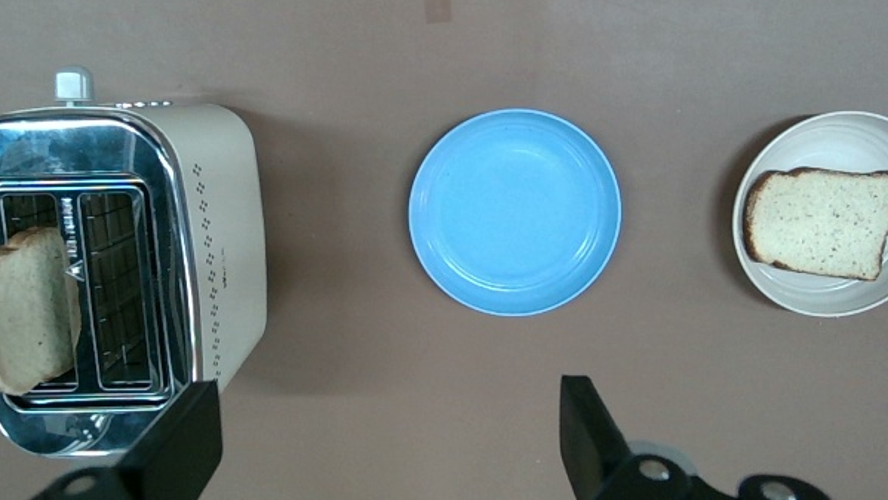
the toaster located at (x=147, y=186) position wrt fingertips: 17.5 cm to the left, 3.6 cm up and 21.4 cm forward
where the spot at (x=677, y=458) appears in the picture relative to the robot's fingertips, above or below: below
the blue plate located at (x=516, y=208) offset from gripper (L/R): 9.2 cm to the right
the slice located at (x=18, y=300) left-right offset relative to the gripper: 25.7 cm to the left
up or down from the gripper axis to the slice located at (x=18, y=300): down
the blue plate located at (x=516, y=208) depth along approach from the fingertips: 38.8 cm
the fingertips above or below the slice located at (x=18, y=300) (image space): below
